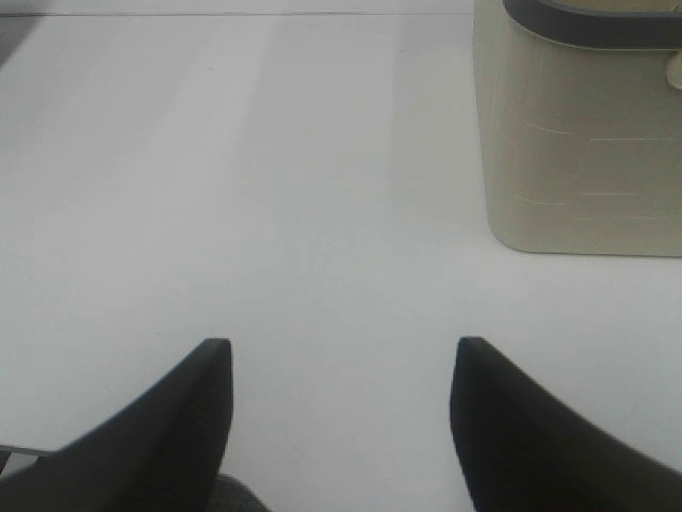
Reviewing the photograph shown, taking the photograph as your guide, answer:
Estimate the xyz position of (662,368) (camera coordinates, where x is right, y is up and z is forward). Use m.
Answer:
(0.220, -0.090, 0.368)

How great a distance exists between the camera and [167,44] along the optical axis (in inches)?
26.29

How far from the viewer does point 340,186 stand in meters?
0.497

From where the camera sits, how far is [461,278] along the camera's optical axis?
0.425 metres

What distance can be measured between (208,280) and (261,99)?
0.236 m

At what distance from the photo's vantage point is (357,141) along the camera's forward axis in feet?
1.749

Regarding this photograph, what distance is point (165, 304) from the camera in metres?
0.431

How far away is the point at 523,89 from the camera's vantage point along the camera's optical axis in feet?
1.045

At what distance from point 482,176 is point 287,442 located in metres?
0.287

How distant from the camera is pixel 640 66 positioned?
0.280 m

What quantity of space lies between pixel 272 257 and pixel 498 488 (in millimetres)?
369

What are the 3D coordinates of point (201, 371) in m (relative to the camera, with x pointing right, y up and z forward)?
(-0.026, -0.025, 0.098)

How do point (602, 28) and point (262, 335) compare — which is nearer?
point (602, 28)

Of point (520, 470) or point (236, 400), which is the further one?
point (236, 400)

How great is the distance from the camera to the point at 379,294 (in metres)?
0.422

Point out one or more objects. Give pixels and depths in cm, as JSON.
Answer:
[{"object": "beige bin", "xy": [581, 140], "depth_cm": 32.8}]

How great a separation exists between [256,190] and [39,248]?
0.196 m

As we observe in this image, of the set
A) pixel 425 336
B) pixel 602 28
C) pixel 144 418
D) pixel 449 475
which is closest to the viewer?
pixel 144 418
